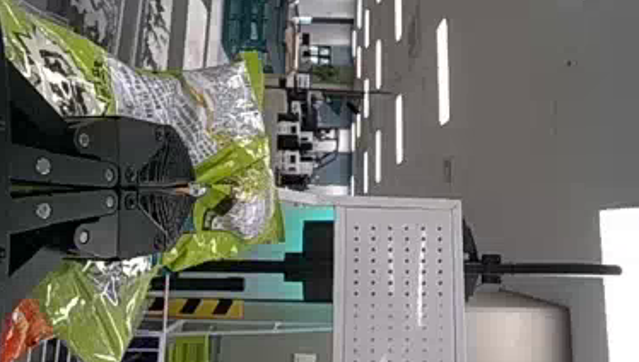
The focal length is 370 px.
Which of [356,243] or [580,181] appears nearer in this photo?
[356,243]

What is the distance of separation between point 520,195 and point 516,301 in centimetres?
75.4

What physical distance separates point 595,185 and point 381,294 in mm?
1940

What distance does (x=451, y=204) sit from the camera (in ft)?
1.825

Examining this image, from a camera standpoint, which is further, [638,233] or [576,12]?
[576,12]

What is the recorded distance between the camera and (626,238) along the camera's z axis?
1.700m

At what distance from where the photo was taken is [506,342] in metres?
2.087

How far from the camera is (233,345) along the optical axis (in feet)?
6.956

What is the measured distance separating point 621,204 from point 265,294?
1.901 meters

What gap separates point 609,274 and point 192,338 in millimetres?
1849

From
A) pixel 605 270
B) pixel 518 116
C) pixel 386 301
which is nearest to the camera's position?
pixel 386 301

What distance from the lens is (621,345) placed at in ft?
5.572

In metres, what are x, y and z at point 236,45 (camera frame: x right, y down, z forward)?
(-0.370, -0.608, 1.663)

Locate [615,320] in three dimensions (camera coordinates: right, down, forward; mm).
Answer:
(1415, 665, 1734)

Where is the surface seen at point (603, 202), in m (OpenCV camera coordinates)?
(1.443, 0.108, 1.855)

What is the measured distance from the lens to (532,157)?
8.175 ft

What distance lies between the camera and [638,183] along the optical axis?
5.420 ft

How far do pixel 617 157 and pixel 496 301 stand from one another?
106.5cm

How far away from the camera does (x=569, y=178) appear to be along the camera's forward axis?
83.57 inches

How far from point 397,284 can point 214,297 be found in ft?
6.104

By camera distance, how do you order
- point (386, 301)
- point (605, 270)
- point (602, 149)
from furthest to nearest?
point (602, 149) → point (605, 270) → point (386, 301)

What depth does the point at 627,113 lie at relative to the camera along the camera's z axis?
5.659ft

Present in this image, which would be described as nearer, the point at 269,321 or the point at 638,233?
the point at 638,233
